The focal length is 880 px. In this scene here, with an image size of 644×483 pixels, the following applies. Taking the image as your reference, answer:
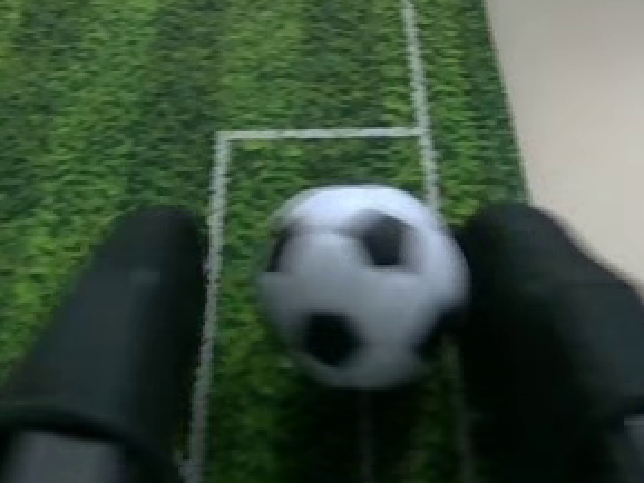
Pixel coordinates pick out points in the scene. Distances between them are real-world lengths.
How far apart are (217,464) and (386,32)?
8.5 cm

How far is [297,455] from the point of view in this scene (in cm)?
10.4

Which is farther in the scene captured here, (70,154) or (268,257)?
(70,154)

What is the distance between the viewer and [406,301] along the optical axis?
0.099 meters

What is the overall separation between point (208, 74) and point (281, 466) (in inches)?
2.92

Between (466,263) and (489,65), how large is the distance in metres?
0.049

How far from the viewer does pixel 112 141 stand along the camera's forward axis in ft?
0.465

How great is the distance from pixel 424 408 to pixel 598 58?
0.254 feet

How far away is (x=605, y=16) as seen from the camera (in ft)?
0.523

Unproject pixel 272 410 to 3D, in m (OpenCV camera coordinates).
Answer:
(-0.006, 0.020, 0.107)

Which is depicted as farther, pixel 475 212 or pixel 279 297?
pixel 475 212

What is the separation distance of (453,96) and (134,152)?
2.09 inches

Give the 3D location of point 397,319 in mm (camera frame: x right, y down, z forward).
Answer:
(8, 9, 100)

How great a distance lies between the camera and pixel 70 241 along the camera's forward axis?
5.07 inches

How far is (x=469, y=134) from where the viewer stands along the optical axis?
0.461ft

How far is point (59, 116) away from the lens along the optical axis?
0.477ft

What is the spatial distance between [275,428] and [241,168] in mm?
46

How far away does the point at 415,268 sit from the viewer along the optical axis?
0.099 meters

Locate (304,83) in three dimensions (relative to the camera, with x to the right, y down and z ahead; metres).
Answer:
(-0.003, -0.027, 0.148)

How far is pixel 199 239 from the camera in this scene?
11.9 centimetres
